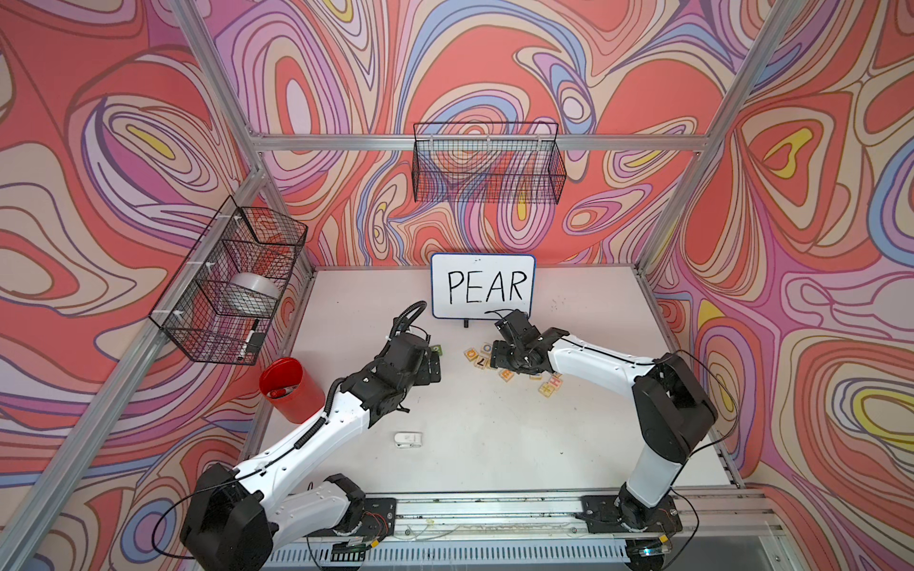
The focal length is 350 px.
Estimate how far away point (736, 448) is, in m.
0.856
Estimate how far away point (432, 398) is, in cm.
92.5
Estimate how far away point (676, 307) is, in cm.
108.9
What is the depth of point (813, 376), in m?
0.659
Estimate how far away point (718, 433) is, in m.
0.913
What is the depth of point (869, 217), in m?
0.568
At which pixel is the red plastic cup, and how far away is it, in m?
(284, 381), 0.804 m
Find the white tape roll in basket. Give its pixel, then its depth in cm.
(262, 294), 71.3 cm
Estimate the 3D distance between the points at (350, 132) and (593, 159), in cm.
66.8
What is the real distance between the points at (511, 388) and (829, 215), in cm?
72.6
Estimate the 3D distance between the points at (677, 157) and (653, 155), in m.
0.062
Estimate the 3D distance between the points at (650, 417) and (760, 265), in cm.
55.3
